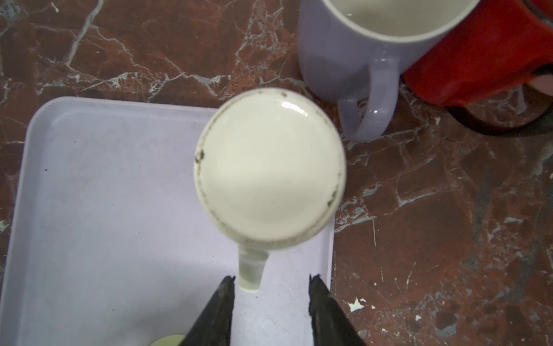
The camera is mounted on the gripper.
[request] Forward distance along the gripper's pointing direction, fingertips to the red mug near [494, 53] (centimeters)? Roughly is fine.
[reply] Approx. 6 cm
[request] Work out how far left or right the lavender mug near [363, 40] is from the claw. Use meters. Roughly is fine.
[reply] Right by 0.05 m
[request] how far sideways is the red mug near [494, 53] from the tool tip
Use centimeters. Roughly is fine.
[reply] Right by 13 cm
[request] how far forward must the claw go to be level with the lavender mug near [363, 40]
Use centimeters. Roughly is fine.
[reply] Approx. 5 cm
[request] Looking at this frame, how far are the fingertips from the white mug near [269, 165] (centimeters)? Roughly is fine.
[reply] Approx. 6 cm
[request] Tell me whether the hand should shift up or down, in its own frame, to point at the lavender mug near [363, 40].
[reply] Up
